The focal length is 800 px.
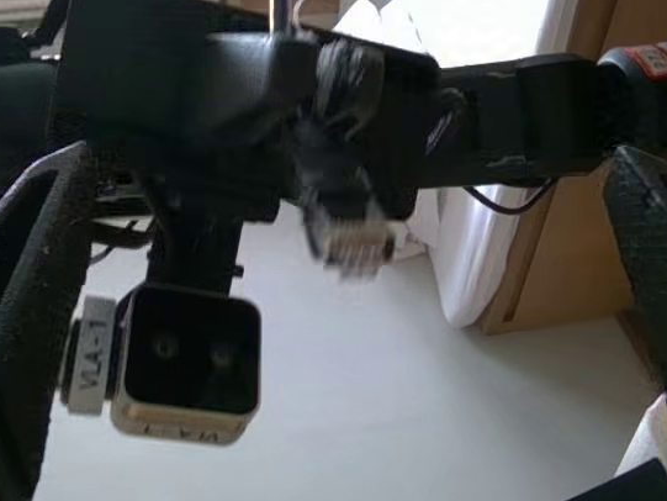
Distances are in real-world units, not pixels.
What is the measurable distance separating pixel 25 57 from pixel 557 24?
1071 millimetres

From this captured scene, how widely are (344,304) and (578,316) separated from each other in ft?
1.760

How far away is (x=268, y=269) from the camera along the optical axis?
1.967m

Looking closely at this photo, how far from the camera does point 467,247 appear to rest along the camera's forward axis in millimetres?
1703

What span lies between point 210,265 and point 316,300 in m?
1.659

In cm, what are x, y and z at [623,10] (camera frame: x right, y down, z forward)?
(44.8, -37.4, 124.7)

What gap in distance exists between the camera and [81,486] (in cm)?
155.6

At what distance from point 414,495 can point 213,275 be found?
4.639 feet

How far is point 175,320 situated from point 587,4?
114.2 cm

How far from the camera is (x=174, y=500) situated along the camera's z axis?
1.546 m

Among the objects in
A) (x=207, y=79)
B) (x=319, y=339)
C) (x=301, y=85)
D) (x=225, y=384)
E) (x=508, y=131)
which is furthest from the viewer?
(x=319, y=339)

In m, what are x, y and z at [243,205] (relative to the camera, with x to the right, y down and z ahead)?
(-0.027, -0.013, 0.229)

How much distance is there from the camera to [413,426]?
5.525 feet

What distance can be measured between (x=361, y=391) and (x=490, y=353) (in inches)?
12.07

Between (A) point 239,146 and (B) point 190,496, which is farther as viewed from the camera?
(B) point 190,496

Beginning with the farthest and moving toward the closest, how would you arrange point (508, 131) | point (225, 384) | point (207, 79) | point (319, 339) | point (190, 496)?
point (319, 339)
point (190, 496)
point (508, 131)
point (225, 384)
point (207, 79)

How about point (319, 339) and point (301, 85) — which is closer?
point (301, 85)

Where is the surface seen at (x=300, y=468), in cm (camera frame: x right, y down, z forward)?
(-7.1, 42.7, 160.4)

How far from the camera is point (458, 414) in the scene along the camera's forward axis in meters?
1.707

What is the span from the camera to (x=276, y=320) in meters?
1.840

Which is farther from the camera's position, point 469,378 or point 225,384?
point 469,378

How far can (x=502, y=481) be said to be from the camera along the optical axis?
1606 millimetres

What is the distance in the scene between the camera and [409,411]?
1.707m
